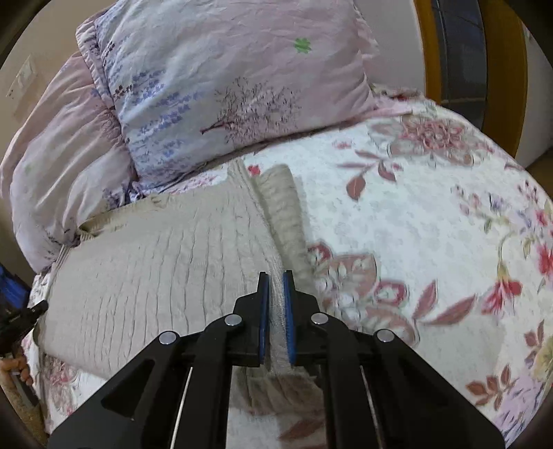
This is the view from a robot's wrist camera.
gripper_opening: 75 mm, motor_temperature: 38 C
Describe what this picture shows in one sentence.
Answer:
A black gripper reaches over a bed with a floral sheet, where a beige cloth is spread out in front of two pale patterned pillows.
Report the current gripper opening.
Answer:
75 mm
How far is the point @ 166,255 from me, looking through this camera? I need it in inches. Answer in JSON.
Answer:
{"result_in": 6.6}
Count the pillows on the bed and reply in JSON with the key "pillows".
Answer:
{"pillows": 2}
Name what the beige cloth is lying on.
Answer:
the floral bedsheet
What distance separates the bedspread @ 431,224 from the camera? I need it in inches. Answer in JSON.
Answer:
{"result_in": 5.5}
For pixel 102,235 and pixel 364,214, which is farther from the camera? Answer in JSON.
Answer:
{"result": "pixel 102,235"}
